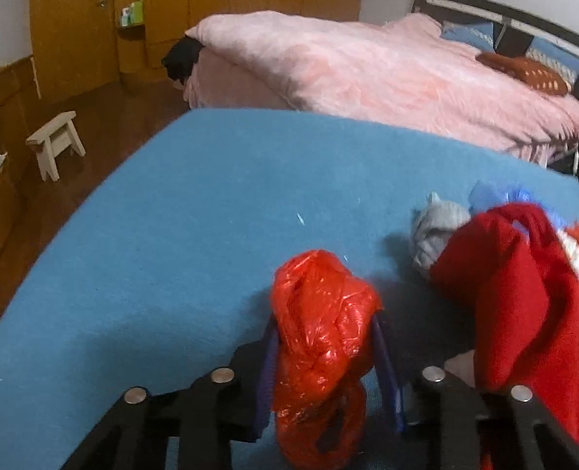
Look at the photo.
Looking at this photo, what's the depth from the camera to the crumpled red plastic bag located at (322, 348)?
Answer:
Approximately 4.0 inches
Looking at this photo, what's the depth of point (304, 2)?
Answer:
Approximately 94.8 inches
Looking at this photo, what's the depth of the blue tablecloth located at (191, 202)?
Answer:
Approximately 8.9 inches
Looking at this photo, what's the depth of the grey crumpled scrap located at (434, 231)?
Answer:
Approximately 6.0 inches
